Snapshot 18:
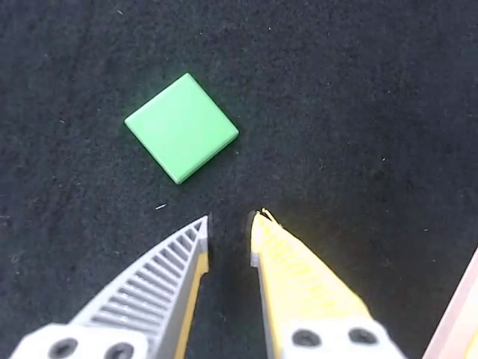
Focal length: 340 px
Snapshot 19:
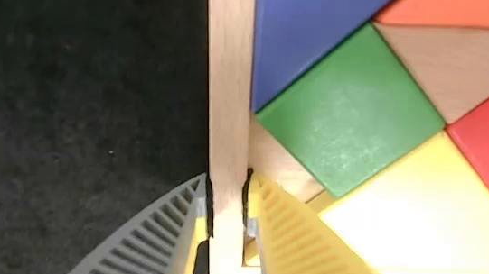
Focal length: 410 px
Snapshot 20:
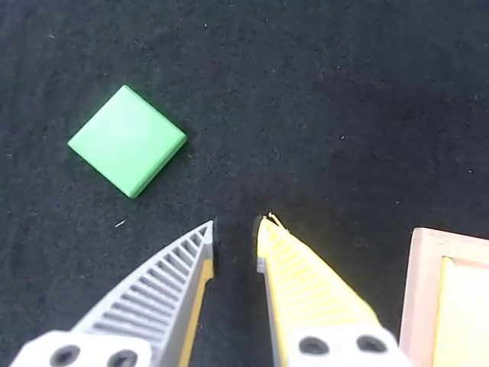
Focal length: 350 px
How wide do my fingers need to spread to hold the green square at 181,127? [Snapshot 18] approximately 3.4 centimeters
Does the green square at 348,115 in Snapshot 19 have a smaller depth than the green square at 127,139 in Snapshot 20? yes
